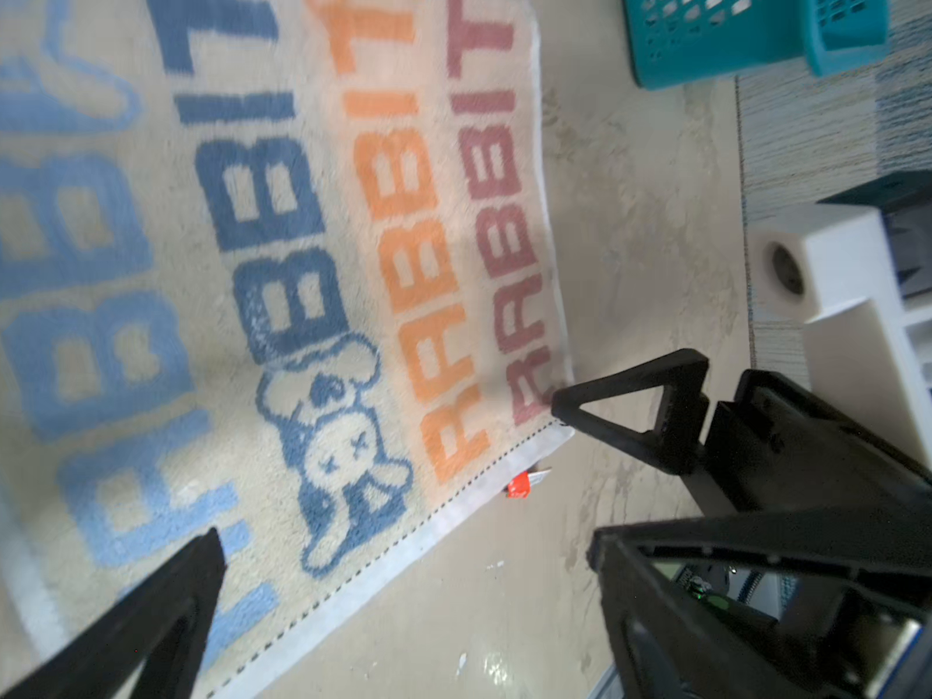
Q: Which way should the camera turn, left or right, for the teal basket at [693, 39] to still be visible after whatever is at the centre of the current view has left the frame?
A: right
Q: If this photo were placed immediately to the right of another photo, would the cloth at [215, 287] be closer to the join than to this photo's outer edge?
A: yes
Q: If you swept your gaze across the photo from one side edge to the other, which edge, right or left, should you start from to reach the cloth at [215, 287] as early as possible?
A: left
